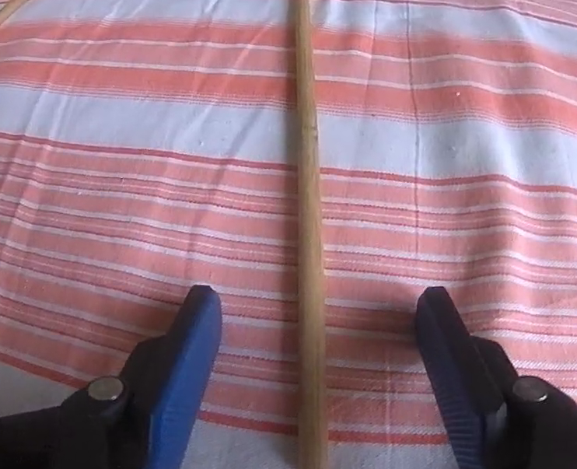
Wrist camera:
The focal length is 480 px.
**Please tell me the depth of the spot at pixel <39, 72> as seen from the camera. Report lengths in metres.**
0.189

**Estimate how far the spot at pixel <156, 414> lies from the spot at pixel <525, 441> in the physical scene. Report lengths in metres.**
0.062

**Tell me if the spot at pixel <484, 6> is nearer to the camera than 0.08 m.**
no

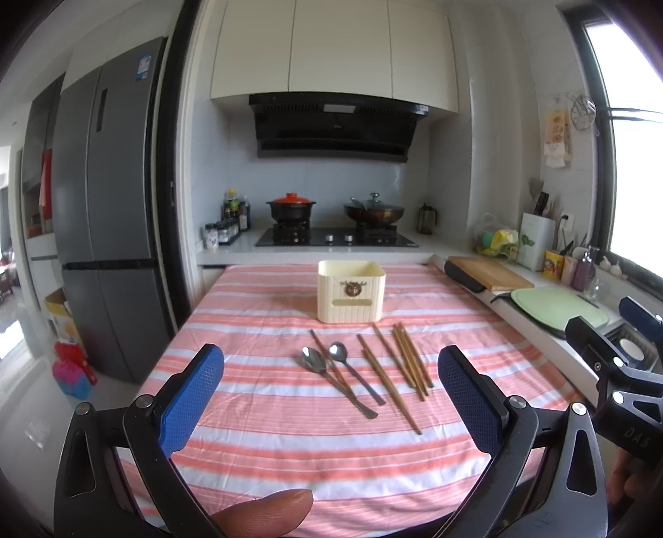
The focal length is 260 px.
**Please tell me the depth of the spot at pixel <280, 129> as seen from the camera. Report lengths in metres.**
1.207

**Estimate how far the spot at pixel <389, 155> lies from the spot at pixel <335, 184> in the physical scene. Report lengths in metres.**
0.378

**Tell me if the spot at pixel <475, 313> is nearer to the camera than 0.3 m.**
no

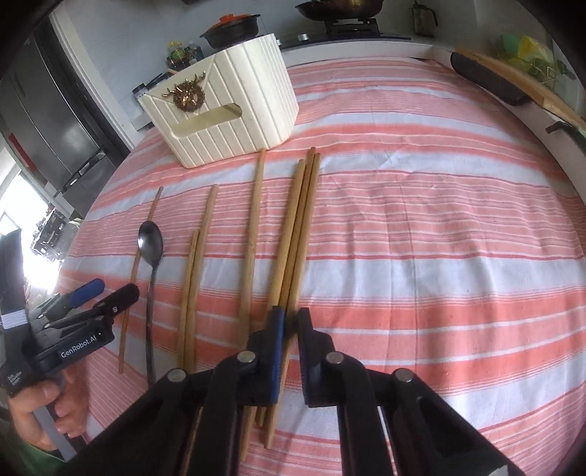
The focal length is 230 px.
**Please tell me the depth of the spot at pixel <427, 197> as seen from the camera. Report lengths in metres.**
0.144

**Estimate how far the spot at pixel <189, 366> lies from the spot at pixel <444, 352> in the physical scene. Report lengths in metres.**
0.156

**Tell me if the spot at pixel <444, 352> is nearer to the camera than 0.15 m.**
yes

